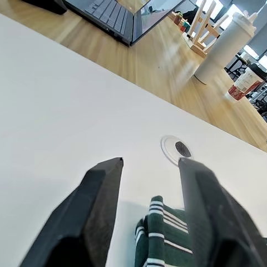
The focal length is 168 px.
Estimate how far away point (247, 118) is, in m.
0.622
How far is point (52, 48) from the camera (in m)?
0.237
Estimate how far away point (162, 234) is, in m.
0.134
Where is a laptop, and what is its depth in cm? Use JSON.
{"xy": [114, 13], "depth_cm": 48.4}
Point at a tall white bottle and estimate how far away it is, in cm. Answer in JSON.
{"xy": [222, 42], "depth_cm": 51.1}
